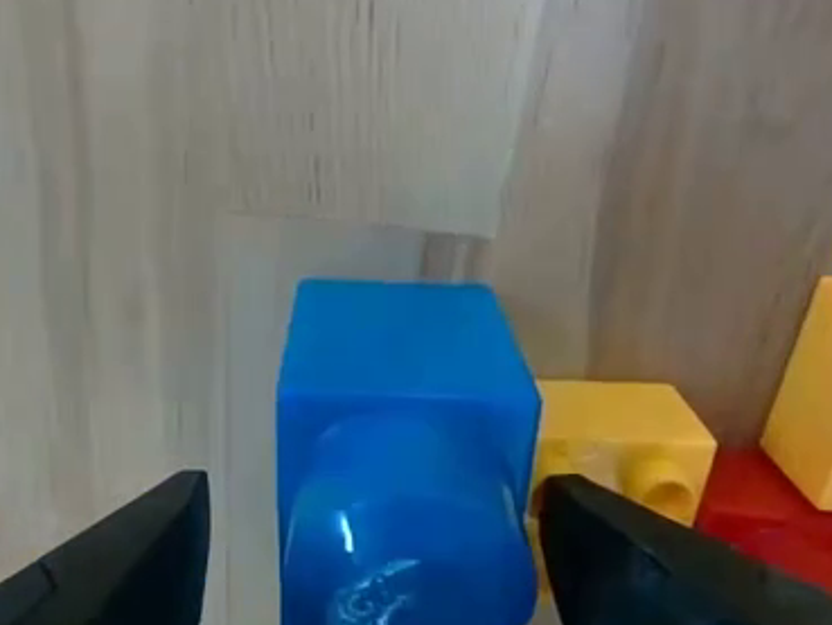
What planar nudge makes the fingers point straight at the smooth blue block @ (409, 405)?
0.0 centimeters right and 2.3 centimeters up to line up with the smooth blue block @ (409, 405).
